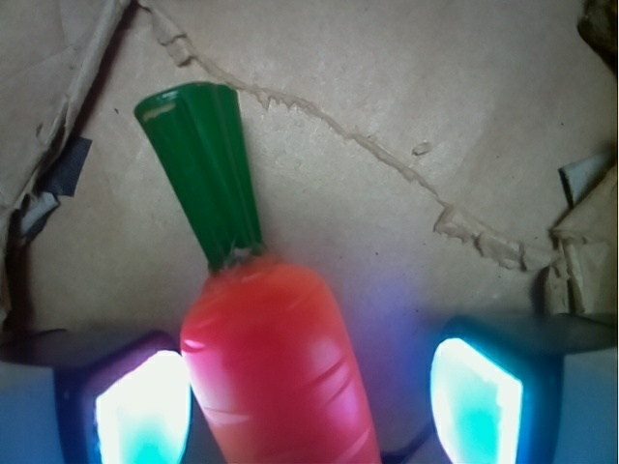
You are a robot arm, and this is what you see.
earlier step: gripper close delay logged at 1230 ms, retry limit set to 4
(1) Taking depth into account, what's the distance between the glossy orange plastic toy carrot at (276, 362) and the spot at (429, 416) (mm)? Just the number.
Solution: 44
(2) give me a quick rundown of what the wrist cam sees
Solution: A toy-looking carrot with a green top lies on a brown, cardboard-like surface with torn, peeling paper. Two dark gripper fingers come in at the bottom corners, each with a bright cyan-white glow. There are some ragged scraps along the left and right edges.
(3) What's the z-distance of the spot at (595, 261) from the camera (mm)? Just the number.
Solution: 64
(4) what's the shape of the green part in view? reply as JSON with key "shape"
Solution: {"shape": "ridged wedge, flaring wider toward the top end"}
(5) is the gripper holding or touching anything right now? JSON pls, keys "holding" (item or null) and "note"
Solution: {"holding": null, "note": "fingers look open, one on each side of the item; contact on the left side isn't clear"}
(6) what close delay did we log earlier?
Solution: 1230 ms
